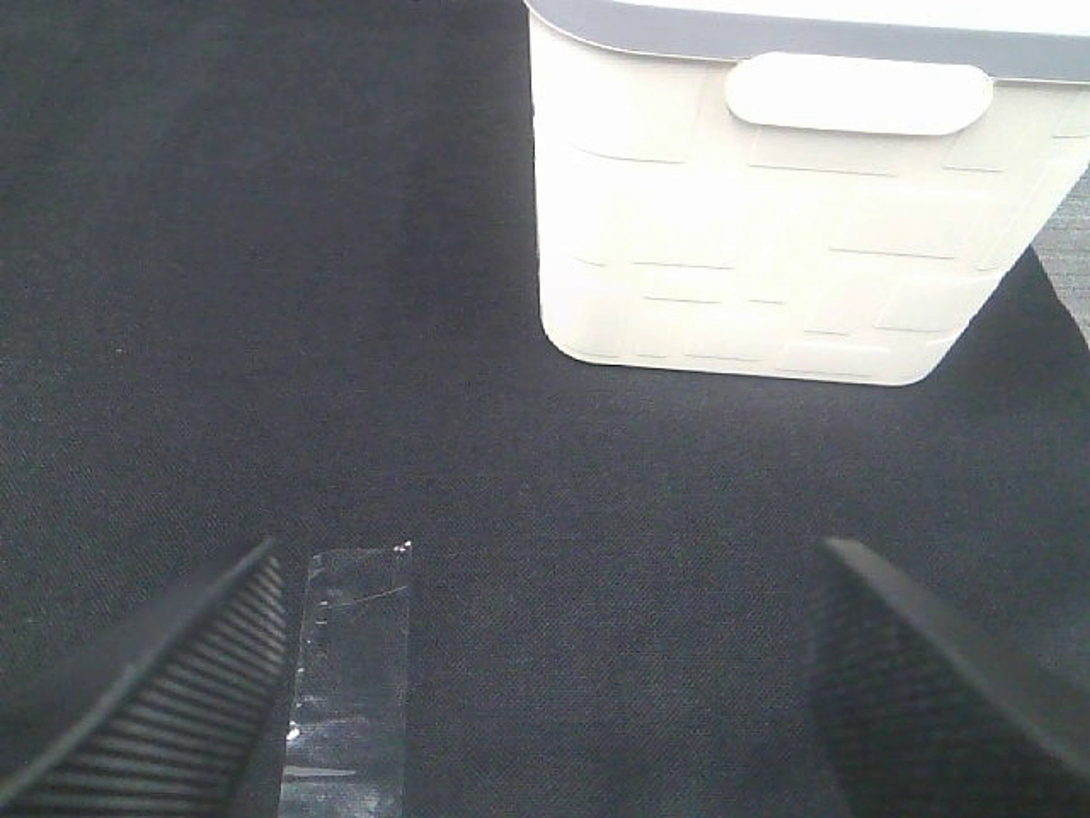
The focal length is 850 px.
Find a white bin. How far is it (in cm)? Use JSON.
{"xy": [784, 205], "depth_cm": 34.9}
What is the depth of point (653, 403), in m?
0.436
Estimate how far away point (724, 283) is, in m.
0.391
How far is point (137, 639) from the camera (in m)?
0.087
